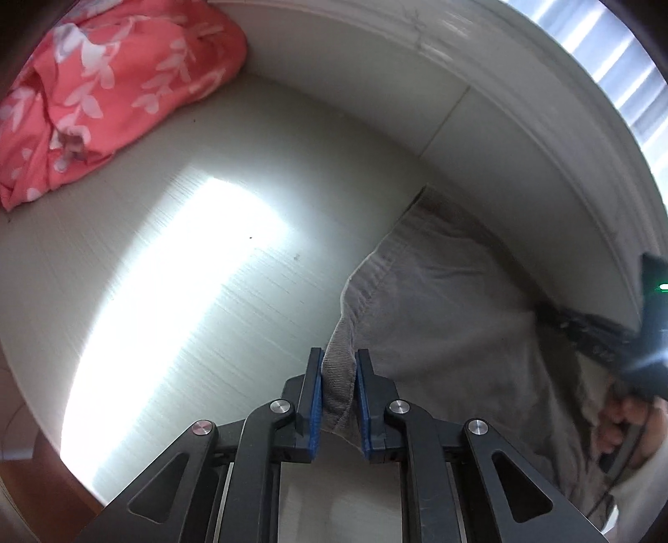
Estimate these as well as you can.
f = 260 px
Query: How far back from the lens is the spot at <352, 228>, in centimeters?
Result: 20.5 centimeters
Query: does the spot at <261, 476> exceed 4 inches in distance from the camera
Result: No
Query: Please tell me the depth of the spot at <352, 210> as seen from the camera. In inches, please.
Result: 8.4 inches
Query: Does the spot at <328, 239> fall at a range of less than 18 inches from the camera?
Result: Yes
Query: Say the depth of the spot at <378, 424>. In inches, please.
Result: 2.9 inches
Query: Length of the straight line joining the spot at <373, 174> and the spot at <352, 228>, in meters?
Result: 0.077 meters
